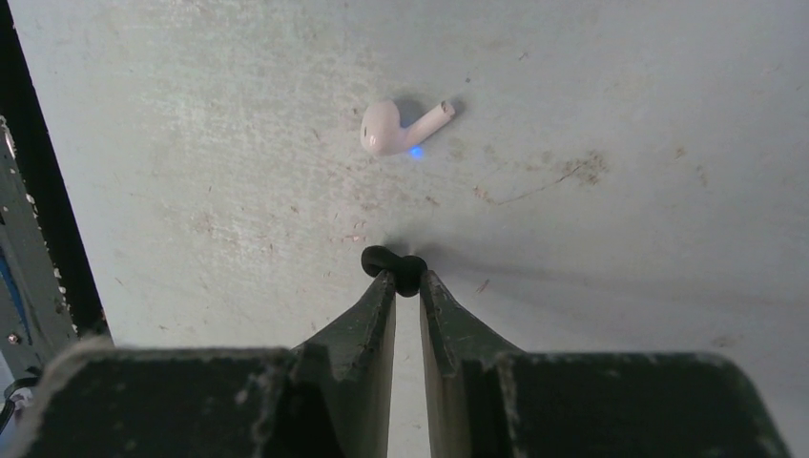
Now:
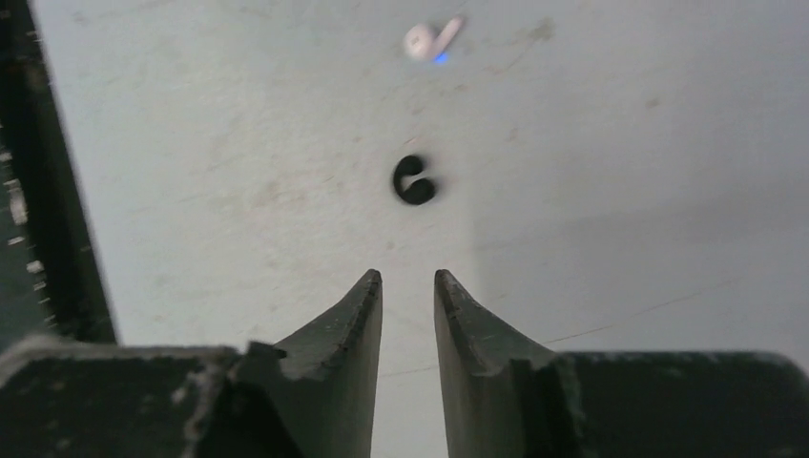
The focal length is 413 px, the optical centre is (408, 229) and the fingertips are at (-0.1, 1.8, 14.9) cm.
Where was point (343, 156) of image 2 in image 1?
[278, 219]
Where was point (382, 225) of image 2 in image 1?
[308, 305]
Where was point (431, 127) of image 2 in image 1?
[381, 232]
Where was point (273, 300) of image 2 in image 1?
[205, 316]
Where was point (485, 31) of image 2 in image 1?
[490, 135]
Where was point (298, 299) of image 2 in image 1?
[226, 326]
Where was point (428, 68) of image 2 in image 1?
[393, 158]
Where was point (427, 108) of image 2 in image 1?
[381, 208]
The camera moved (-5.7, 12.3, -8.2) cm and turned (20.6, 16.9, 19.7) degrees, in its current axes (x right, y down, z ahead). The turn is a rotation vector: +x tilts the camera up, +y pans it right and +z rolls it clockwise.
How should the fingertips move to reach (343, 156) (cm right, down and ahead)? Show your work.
In image 1: (278, 219)
Lens distortion: small
With the camera's turn undone = (278, 219) rotated by (-20.6, -16.9, -19.7) degrees = (143, 465)
Shift in y = 465 - 156 = 309 px
Pixels from centre = 465 - 229 = 236 px
Depth = (focal length × move down - pixels from centre × move ahead) / shift = (413 × 12.3 - 236 × (-8.2)) / 309 = (5079.9 - (-1935.2)) / 309 = 7015.1 / 309 = 22.7 cm
Right of the camera = (x - centre x) × depth / focal length = (343 - 408) × 22.7 / 413 = -3.6 cm
Down from the camera = (y - centre y) × depth / focal length = (156 - 229) × 22.7 / 413 = -4.0 cm
From the fingertips = (right, down, depth) - fingertips = (-3.6, -4.0, 22.7) - (-0.1, 1.8, 14.9) = (-3.5, -5.8, 7.8) cm
Is that point where the fingertips would close? no
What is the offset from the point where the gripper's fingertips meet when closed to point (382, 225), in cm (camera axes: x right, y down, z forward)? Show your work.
In image 1: (308, 305)
Lens distortion: small
With the camera's turn undone = (308, 305) rotated by (-20.6, -16.9, -19.7) degrees = (208, 565)
Shift in y = 565 - 225 = 340 px
Pixels from centre = 565 - 229 = 336 px
Depth = (focal length × move down - pixels from centre × move ahead) / shift = (413 × 12.3 - 336 × (-8.2)) / 340 = (5079.9 - (-2755.2)) / 340 = 7835.1 / 340 = 23.0 cm
Right of the camera = (x - centre x) × depth / focal length = (382 - 408) × 23.0 / 413 = -1.4 cm
Down from the camera = (y - centre y) × depth / focal length = (225 - 229) × 23.0 / 413 = -0.2 cm
From the fingertips = (right, down, depth) - fingertips = (-1.4, -0.2, 23.0) - (-0.1, 1.8, 14.9) = (-1.3, -2.0, 8.1) cm
Is that point where the fingertips would close? no
